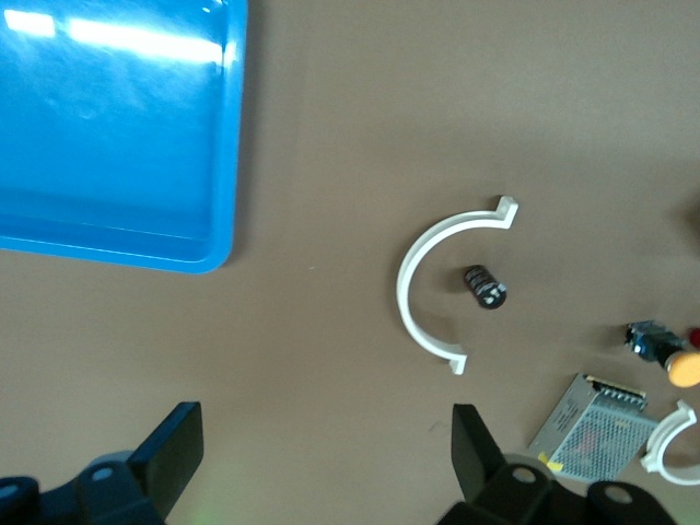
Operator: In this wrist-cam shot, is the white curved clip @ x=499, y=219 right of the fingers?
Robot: Yes
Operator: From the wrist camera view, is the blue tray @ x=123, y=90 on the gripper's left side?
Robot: Yes
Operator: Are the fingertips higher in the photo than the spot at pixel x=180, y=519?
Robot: Yes
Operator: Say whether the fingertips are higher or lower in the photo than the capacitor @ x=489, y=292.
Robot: Lower
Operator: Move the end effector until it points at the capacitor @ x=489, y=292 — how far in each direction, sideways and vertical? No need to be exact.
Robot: Right: 141 mm; up: 16 mm
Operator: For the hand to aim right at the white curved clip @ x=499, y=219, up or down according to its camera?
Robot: Up
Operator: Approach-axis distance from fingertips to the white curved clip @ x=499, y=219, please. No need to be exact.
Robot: 251 mm
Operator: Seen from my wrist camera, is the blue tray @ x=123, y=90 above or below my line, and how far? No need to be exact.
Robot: Up: 198 mm
